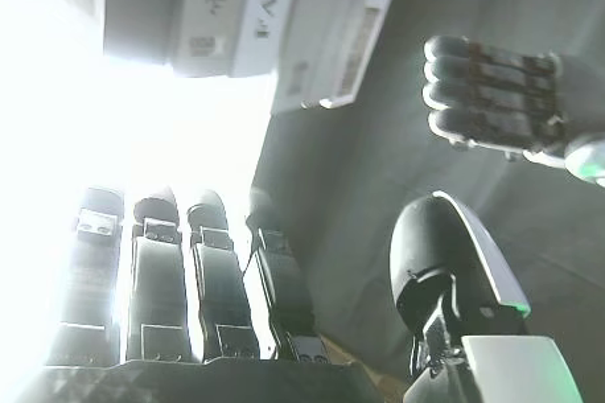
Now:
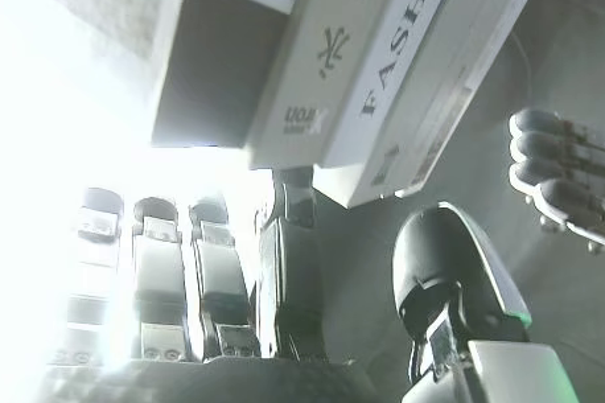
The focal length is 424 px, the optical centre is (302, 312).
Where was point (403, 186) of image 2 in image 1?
[327, 97]
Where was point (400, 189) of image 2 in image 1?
[325, 99]
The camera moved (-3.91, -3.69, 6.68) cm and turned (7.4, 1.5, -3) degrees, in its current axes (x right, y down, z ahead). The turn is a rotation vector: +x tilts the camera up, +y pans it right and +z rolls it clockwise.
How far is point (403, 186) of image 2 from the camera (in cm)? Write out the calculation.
Match in image 1: (327, 97)
Lens distortion: small
Corrected for the turn = (327, 97) rotated by (-7.4, -1.5, 3) degrees = (324, 163)
Shift in x = 324 - 403 = -79 px
Pixels from centre = 324 - 302 = 22 px
Depth = (focal length * move right - pixels from centre * move ahead) / shift = (424 * (-3.91) - 22 * 6.68) / (-79) = (-1657.84 - 146.96) / (-79) = -1804.8 / (-79) = 22.8 cm
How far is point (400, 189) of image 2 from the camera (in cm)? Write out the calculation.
Match in image 1: (325, 99)
Lens distortion: small
Corrected for the turn = (325, 99) rotated by (-7.4, -1.5, 3) degrees = (322, 165)
Shift in x = 322 - 400 = -78 px
Pixels from centre = 322 - 302 = 20 px
Depth = (focal length * move right - pixels from centre * move ahead) / shift = (424 * (-3.91) - 20 * 6.68) / (-78) = (-1657.84 - 133.6) / (-78) = -1791.44 / (-78) = 23.0 cm
